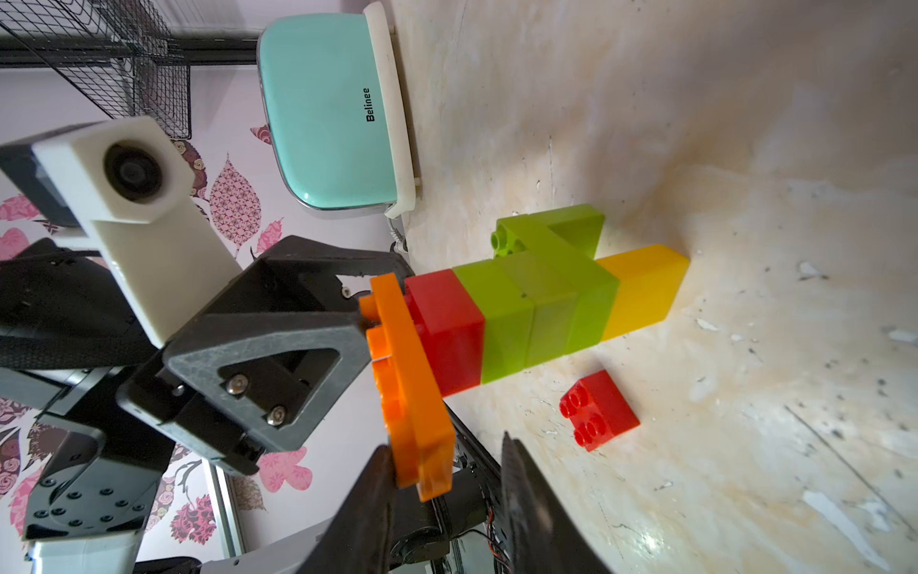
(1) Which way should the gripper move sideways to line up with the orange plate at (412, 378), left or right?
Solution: Left
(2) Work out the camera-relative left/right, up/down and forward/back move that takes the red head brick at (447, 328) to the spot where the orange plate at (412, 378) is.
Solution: Left: 0.9 centimetres / down: 1.0 centimetres / back: 1.9 centimetres
